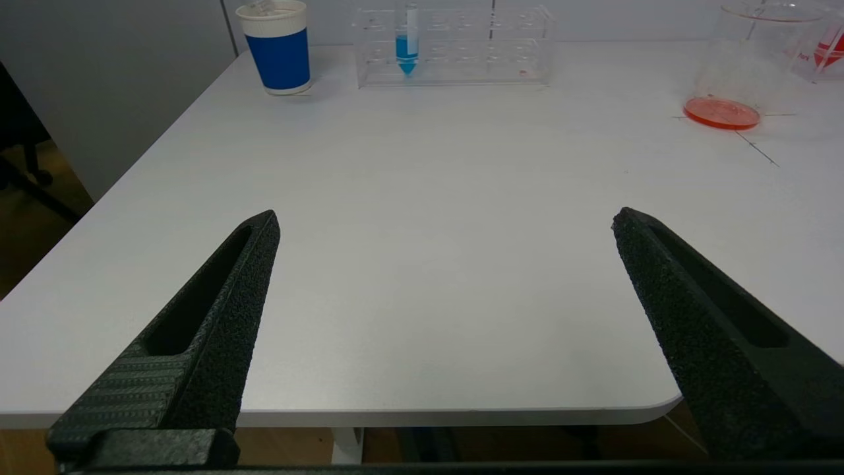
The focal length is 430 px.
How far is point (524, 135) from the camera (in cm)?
43.3
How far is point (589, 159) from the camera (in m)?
0.397
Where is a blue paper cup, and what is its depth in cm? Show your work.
Location: (277, 27)
Edges: (250, 49), (307, 45)
Apparent span = √((307 − 250)² + (49 − 45)²) = 57 px
Real span ≈ 6.5 cm
Depth = focal length × real span ÷ apparent span = 430 × 6.5 ÷ 57 = 49.0 cm
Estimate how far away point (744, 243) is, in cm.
30.6
